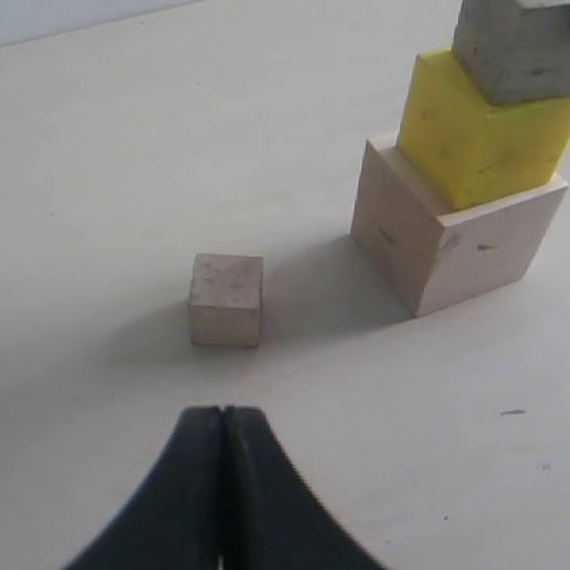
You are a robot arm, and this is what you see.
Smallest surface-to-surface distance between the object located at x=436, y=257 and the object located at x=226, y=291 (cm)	7.8
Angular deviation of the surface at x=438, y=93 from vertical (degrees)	1
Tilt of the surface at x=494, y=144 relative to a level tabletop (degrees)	90
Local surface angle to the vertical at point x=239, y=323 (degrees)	0
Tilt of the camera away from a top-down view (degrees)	40
